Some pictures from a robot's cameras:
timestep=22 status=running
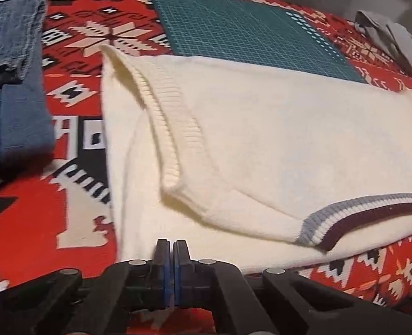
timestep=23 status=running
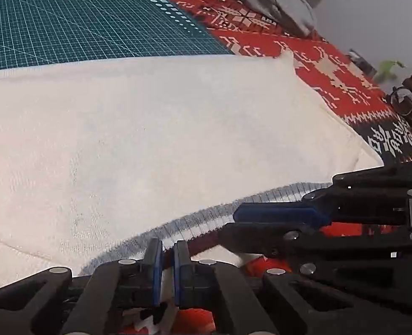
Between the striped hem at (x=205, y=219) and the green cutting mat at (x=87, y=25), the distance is 0.282 m.
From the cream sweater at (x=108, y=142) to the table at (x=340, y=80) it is 0.421 m.
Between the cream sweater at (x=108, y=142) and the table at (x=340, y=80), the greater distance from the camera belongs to the table.
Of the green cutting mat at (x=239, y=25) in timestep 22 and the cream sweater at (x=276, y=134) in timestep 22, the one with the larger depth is the green cutting mat.
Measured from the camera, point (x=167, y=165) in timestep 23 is 0.208 m away.
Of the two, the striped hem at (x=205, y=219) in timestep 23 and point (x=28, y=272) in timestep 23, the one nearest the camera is point (x=28, y=272) in timestep 23.
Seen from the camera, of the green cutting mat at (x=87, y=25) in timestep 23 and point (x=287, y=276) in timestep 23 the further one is the green cutting mat at (x=87, y=25) in timestep 23.
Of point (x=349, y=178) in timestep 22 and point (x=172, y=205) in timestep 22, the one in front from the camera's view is point (x=172, y=205) in timestep 22.
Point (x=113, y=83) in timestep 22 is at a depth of 0.243 m.
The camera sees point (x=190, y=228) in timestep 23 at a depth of 0.180 m.
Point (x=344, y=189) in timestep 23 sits 0.171 m from the camera.
